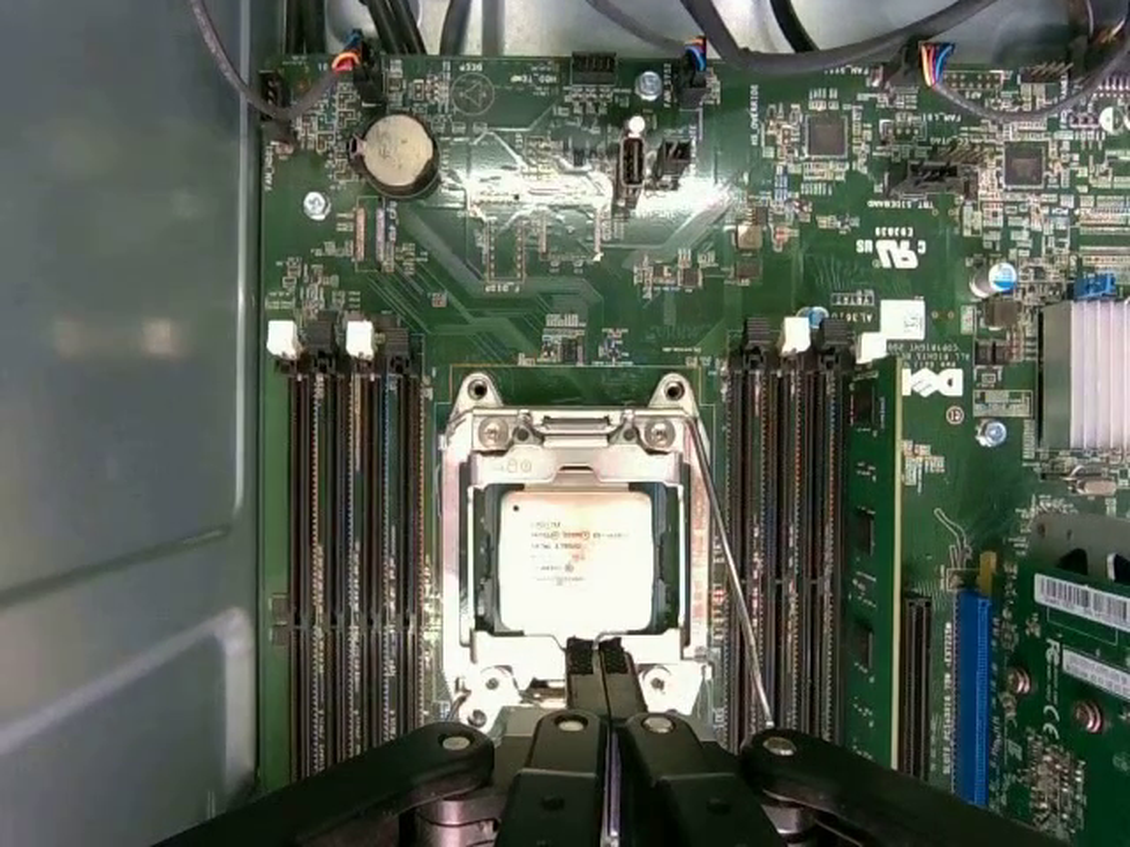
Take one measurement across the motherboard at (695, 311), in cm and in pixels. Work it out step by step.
Physical span ~ 18.4 cm
Edge pixels: (694, 717), (697, 59)
Span in pixels = sqrt((697 - 694)**2 + (717 - 59)**2) = 658 px
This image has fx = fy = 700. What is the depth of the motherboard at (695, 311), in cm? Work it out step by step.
Depth = focal length * physical span / span in pixels = 700 * 18.4 / 658 = 19.6 cm
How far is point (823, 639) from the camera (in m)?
0.202
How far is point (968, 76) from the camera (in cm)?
20.5
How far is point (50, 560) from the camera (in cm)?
12.1
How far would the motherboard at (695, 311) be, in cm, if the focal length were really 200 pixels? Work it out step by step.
Depth = focal length * physical span / span in pixels = 200 * 18.4 / 658 = 5.6 cm
